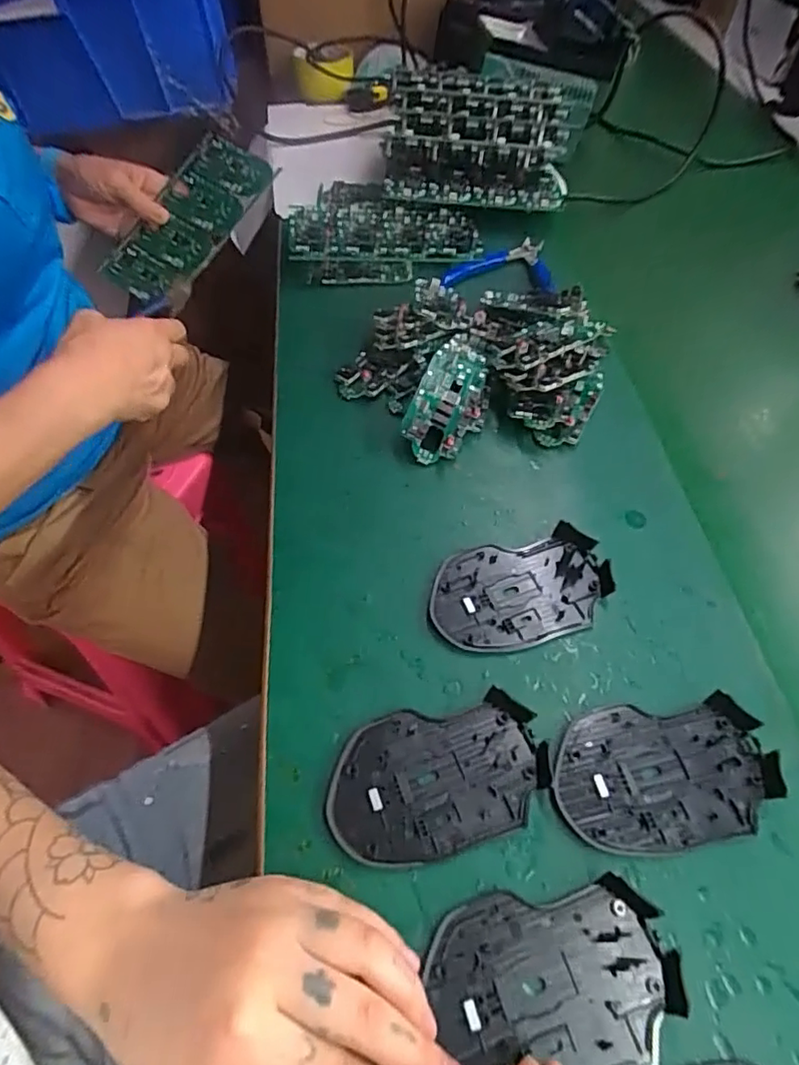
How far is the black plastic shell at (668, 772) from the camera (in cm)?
30.8
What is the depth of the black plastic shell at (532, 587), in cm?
37.1
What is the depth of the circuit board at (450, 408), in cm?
44.5
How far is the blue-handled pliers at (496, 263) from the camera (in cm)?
58.0
